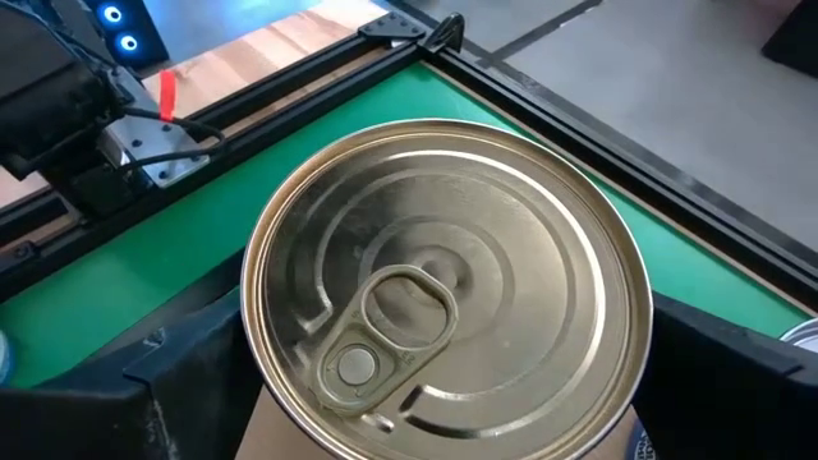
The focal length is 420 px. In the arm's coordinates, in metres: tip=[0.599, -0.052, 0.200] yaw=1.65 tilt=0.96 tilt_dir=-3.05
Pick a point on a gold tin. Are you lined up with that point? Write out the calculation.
Gold tin: pixel (442, 288)
Where the gripper would land if lowered vertically: (447, 301)
Offset right in the image ~ -0.003 m
Offset up in the image ~ -0.008 m, ignoring height (the point only appears above the landing spot because of the viewpoint)
Image right, in the arm's axes = (cos(yaw), sin(yaw)) = (cos(1.65), sin(1.65)) = (-0.079, 0.997)
Image up, in the arm's axes = (-sin(yaw), cos(yaw)) = (-0.997, -0.079)
Move = offset right * image right + offset up * image up = -0.003 * (-0.079, 0.997) + (-0.008) * (-0.997, -0.079) = (0.008, -0.002) m
New position = tip + move = (0.599, -0.052) + (0.008, -0.002) = (0.607, -0.054) m
Distance to move = sqrt(0.008**2 + (-0.002)**2) = 0.008 m
Lined up (within 0.02 m)? 0.008 < 0.02, so yes
